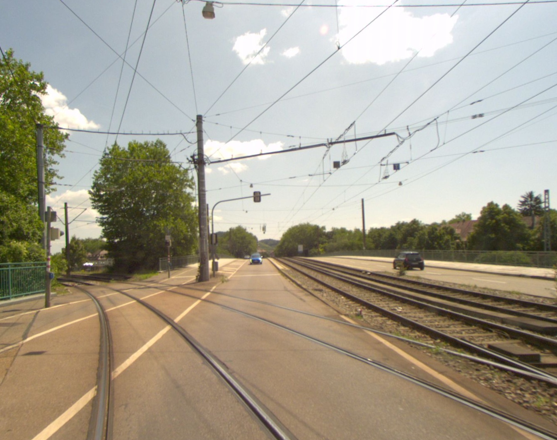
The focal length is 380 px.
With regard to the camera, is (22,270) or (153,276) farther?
(153,276)

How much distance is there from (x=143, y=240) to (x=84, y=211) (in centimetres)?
810

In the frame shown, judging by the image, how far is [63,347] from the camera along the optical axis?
22.0 feet

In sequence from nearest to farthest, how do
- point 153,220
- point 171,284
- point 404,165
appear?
point 404,165
point 171,284
point 153,220

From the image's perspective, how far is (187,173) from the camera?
4082 cm

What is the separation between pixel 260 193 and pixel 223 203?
9.29ft

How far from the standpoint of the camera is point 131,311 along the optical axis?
11.3 meters

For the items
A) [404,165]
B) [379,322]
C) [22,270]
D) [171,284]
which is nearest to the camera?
[379,322]

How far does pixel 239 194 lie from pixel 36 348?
1911cm

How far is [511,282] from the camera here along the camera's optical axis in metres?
20.2

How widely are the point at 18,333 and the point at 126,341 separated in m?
3.04

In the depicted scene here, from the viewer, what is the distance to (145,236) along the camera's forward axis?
117ft

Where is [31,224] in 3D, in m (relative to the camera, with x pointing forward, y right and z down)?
(16.71, -11.63, 0.20)

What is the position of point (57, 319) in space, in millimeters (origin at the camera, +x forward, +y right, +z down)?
(9717, -6177, 2753)

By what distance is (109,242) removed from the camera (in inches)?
1533

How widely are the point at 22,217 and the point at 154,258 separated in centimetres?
2191

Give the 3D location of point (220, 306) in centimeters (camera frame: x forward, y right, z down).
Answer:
(1242, -203, 293)

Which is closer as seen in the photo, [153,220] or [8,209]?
[8,209]

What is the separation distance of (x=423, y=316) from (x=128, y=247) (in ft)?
110

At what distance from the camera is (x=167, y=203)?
40749 millimetres

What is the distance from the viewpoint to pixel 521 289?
56.0 ft

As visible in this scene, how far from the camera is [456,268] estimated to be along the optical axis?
104ft

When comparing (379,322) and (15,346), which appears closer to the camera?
(15,346)
